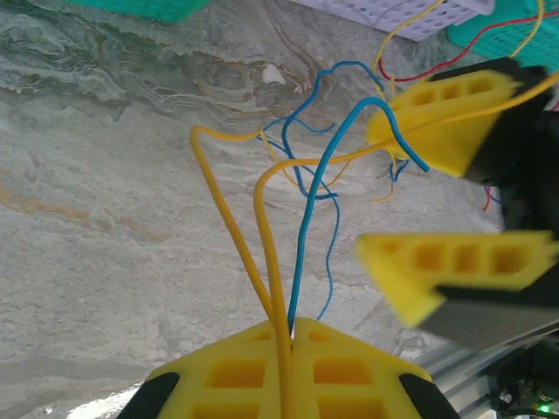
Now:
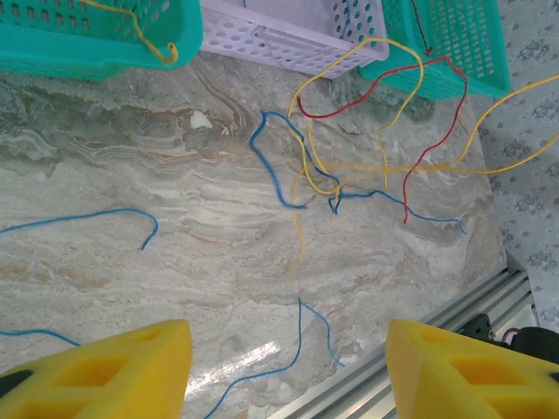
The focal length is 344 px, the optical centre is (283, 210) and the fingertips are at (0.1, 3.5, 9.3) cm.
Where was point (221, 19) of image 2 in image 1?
out of view
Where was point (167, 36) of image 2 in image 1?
out of view
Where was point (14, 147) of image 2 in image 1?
[84, 86]
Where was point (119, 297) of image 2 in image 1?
[177, 255]
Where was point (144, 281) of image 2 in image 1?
[204, 242]
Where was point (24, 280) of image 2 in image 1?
[85, 226]
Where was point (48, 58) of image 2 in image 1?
out of view
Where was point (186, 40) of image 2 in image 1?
out of view
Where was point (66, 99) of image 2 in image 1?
[138, 39]
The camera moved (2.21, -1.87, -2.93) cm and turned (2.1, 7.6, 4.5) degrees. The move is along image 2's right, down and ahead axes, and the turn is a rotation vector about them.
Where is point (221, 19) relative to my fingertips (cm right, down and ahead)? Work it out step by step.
Match in image 1: out of view, so can't triangulate
Depth by eye ≈ 27.5 cm
Right of the camera = (x − centre x) × depth / focal length = (221 − 283) × 27.5 / 344 = -5.0 cm
Down from the camera = (y − centre y) × depth / focal length = (19 − 210) × 27.5 / 344 = -15.3 cm
From the fingertips = (right, down, depth) − fingertips = (-5.0, -15.3, 27.5) − (0.1, 3.5, 9.3) = (-5.1, -18.8, 18.2) cm
Would the fingertips close on that exact spot? no
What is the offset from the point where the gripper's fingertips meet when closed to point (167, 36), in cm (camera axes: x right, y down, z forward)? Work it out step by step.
Match in image 1: out of view, so can't triangulate
Depth by eye ≈ 22.1 cm
Right of the camera ≈ -7.6 cm
Down from the camera ≈ -11.3 cm
From the fingertips = (right, down, depth) − fingertips = (-7.6, -11.3, 22.1) − (0.1, 3.5, 9.3) = (-7.7, -14.8, 12.8) cm
Would the fingertips close on that exact spot? no
